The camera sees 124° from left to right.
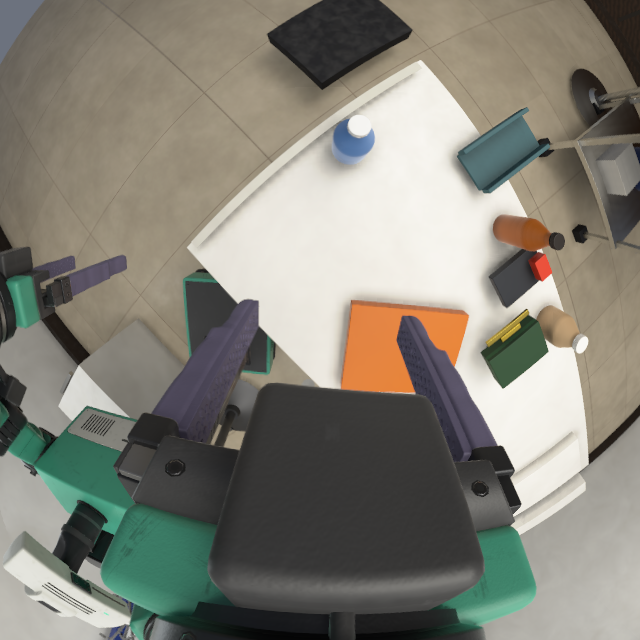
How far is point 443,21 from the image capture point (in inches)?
33.74

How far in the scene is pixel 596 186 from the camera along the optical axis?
85.0 cm

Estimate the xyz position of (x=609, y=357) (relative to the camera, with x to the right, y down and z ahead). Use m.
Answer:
(2.347, 0.304, 1.574)

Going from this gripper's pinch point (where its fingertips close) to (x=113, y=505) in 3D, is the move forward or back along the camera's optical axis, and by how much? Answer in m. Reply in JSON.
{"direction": "forward", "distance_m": 0.152}

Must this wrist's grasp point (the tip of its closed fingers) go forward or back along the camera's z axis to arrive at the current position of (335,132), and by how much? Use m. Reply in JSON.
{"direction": "forward", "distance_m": 0.254}

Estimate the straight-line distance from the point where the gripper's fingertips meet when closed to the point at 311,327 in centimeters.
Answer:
51.5

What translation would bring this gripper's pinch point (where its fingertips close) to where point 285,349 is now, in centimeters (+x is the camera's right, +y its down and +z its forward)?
(-8.8, 7.0, 53.6)

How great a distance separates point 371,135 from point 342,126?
4.9cm

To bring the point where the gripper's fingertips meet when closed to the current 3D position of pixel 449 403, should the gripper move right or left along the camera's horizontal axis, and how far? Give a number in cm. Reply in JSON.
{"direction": "right", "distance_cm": 4.1}

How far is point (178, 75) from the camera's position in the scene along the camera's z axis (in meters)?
1.00

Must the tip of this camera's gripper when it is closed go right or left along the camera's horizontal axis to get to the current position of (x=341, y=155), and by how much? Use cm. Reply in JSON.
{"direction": "right", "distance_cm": 3.2}

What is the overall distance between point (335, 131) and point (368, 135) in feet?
0.20

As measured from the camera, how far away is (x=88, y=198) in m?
1.22

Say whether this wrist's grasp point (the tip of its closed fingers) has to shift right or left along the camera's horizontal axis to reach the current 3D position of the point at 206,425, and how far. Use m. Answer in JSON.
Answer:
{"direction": "left", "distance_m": 0.044}

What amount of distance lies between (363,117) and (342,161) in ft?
0.56

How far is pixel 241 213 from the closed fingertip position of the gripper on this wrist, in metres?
0.50

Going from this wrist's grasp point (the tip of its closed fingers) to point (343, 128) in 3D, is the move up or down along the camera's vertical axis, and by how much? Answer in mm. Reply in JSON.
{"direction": "up", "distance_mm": 301}

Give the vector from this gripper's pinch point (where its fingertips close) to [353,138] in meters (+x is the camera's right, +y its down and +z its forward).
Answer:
(0.046, -0.277, 0.224)

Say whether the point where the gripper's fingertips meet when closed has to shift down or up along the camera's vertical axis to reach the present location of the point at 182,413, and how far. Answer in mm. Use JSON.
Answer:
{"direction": "down", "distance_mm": 28}

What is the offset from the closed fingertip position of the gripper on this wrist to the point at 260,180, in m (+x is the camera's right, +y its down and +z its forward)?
(-0.123, -0.276, 0.365)
